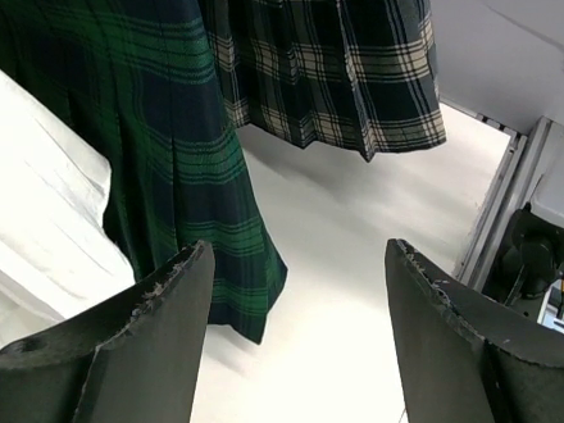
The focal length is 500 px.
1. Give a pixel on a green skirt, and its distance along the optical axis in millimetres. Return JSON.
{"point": [148, 98], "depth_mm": 324}
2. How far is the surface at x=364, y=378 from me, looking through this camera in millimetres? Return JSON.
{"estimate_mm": 558}
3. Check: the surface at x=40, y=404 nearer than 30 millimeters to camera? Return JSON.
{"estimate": false}
